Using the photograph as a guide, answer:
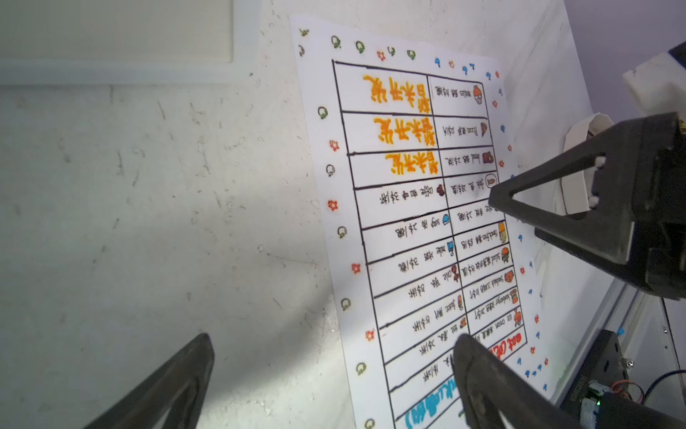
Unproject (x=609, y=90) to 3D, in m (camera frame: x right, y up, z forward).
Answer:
(0.398, 0.164, 0.351)

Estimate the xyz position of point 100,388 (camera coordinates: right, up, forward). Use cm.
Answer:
(-8.8, -6.2, 8.9)

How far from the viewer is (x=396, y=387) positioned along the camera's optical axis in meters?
0.148

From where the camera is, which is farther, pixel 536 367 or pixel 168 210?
pixel 536 367

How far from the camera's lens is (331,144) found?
0.141 meters

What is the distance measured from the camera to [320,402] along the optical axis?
0.126 m

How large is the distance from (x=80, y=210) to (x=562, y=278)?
1.245ft

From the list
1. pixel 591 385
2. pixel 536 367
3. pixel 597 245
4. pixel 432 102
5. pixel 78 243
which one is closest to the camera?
pixel 78 243

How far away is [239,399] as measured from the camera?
10.9 centimetres

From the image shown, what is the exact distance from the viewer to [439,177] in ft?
0.592

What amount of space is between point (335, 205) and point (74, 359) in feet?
0.393

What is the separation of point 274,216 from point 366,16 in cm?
14.0

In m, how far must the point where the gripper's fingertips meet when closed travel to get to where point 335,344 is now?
0.041

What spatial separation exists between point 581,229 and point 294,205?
0.155 m

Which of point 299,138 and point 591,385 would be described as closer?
point 299,138

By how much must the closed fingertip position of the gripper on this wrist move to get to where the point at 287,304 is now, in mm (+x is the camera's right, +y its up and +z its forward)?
(-26, 6, 27)

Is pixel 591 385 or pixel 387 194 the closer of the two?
pixel 387 194

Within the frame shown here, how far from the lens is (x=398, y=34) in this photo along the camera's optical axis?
0.173 metres

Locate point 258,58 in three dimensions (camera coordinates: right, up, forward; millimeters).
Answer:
(-41, 74, 125)

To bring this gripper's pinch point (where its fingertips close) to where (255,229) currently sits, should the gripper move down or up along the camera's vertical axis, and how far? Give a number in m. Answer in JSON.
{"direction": "up", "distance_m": 0.042}

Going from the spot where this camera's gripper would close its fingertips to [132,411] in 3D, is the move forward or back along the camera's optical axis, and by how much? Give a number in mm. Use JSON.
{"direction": "back", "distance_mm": 35}

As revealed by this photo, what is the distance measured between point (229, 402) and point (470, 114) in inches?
9.62

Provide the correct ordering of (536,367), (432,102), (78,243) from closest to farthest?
(78,243) → (432,102) → (536,367)

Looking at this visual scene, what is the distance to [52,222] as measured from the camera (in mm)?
87

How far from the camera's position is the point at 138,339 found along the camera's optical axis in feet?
0.312

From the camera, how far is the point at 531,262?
229 millimetres

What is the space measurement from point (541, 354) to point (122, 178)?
1.093ft
